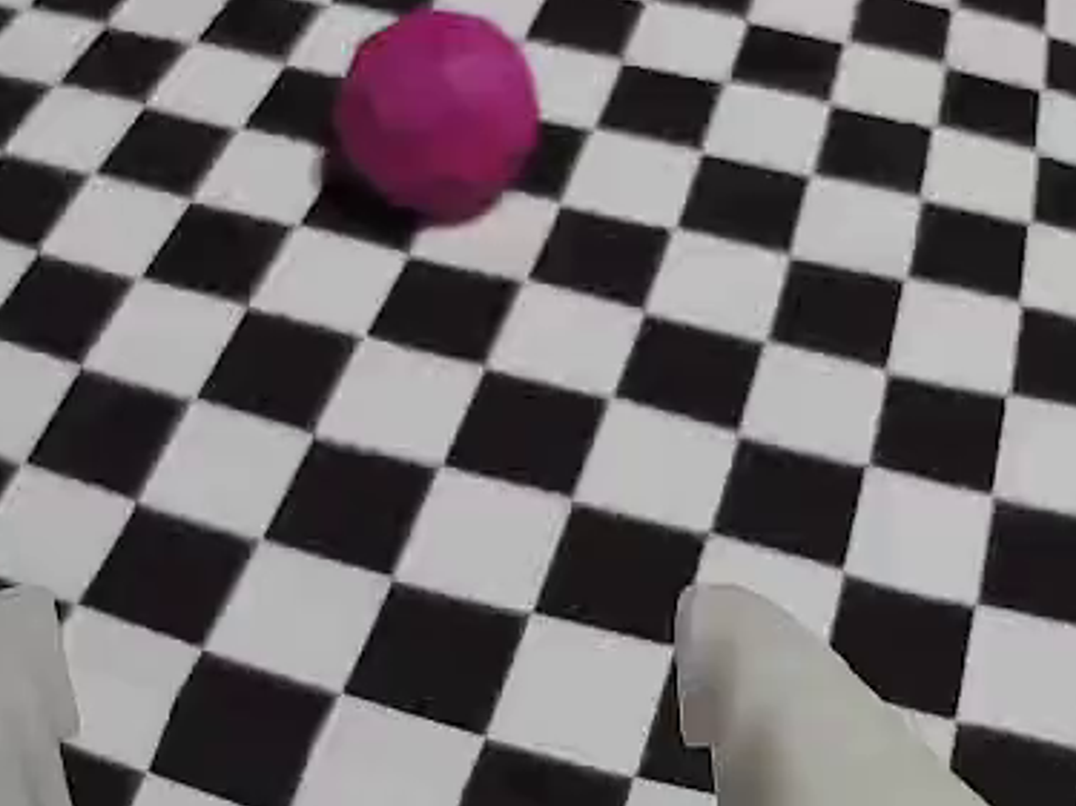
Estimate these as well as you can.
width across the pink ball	32 mm.
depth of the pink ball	245 mm.
